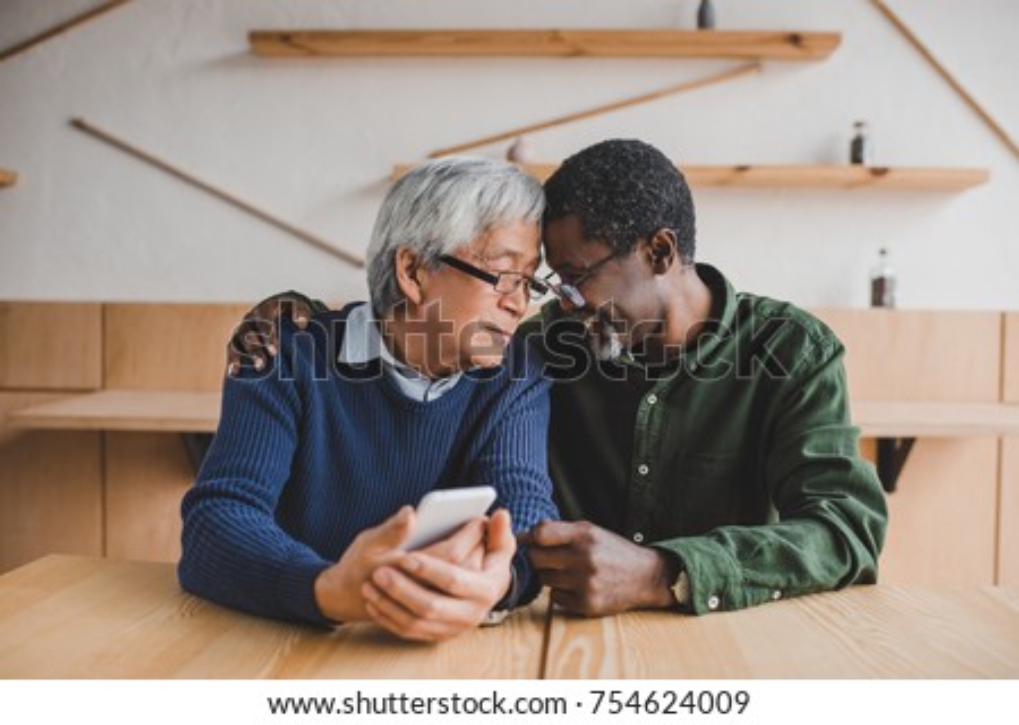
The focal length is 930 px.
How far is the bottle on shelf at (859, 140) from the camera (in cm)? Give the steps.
Edge pixels: (859, 120), (857, 165)
Real size ≈ 15.7 cm
Size in pixels = √((859 − 857)² + (165 − 120)²) = 45 px
Distance from the camera = focal length × real size ÷ size in pixels = 930 × 15.7 ÷ 45 = 324.5 cm
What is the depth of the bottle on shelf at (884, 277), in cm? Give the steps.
Edge pixels: (883, 247), (882, 308)
Real size ≈ 21.3 cm
Size in pixels = √((883 − 882)² + (308 − 247)²) = 61 px
Distance from the camera = focal length × real size ÷ size in pixels = 930 × 21.3 ÷ 61 = 324.7 cm
